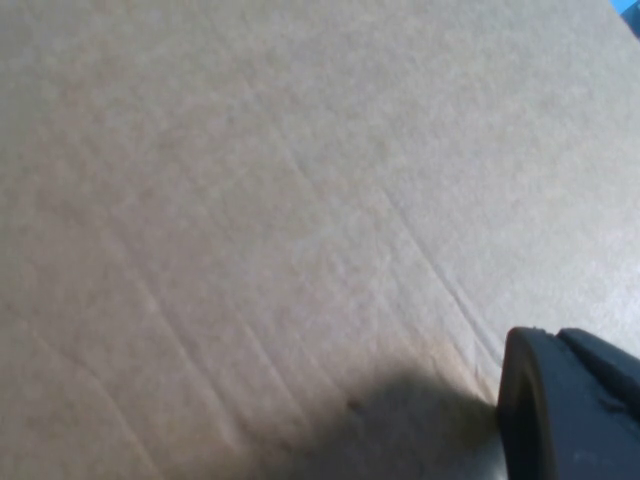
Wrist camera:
> Using depth, how far is the surface at (x=624, y=46) from the surface at (x=551, y=366), in mm? A rough figure will do. Answer in a sentence.
In the real scene, the surface at (x=624, y=46) and the surface at (x=551, y=366) are separated by 124 millimetres, point to point.
> Am I right that the surface at (x=624, y=46) is closer to the camera than the surface at (x=551, y=366), or not? (Y/N)
N.
> what is distance of the surface at (x=547, y=387) to the camera
Give it in mm. A rough figure will do. Answer in a sentence.
From where the picture was taken, the surface at (x=547, y=387) is about 90 millimetres away.
